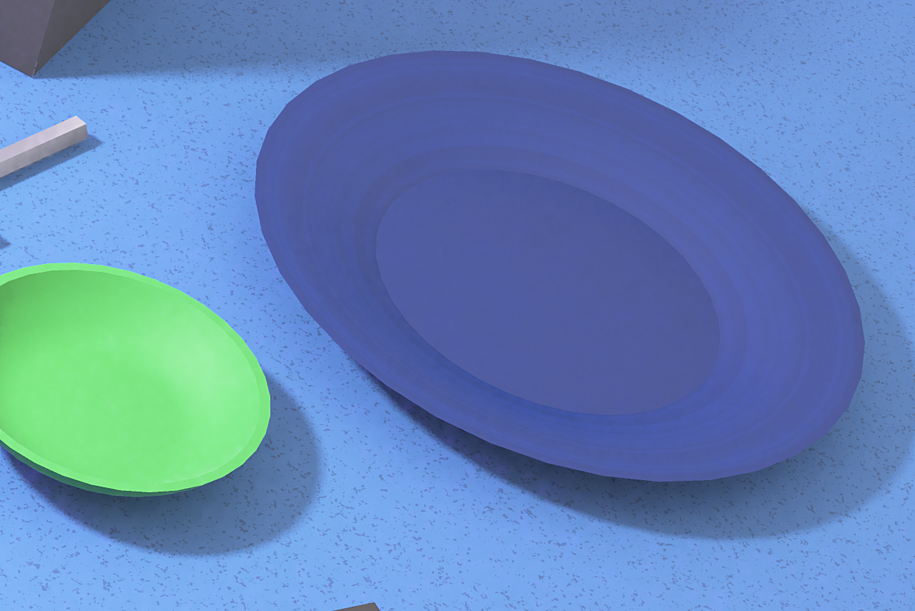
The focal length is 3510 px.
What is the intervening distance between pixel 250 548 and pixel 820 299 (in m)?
0.23

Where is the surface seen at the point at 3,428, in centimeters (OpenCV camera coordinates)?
(-12.3, 3.3, 95.3)

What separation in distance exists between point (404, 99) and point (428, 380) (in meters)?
0.13

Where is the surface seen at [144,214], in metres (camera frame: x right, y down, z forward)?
(-0.094, -0.027, 1.052)

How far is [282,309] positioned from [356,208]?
0.05 m

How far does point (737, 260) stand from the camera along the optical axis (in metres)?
1.11

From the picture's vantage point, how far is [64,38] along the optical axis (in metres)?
1.10

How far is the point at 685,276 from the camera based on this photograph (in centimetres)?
110.6

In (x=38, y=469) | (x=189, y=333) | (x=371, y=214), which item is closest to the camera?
(x=38, y=469)

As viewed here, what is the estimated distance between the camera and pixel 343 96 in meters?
1.10

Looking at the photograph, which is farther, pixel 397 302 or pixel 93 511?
pixel 397 302

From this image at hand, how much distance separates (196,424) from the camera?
0.98 metres

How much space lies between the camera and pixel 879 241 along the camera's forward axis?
1.16 meters

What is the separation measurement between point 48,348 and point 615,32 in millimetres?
297

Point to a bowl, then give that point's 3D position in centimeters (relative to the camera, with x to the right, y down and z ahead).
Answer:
(123, 382), at (-9.4, 2.2, 98.7)

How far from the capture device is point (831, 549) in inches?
40.70

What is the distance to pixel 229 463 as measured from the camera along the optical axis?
0.95 metres

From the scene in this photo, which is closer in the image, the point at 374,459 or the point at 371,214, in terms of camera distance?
the point at 374,459
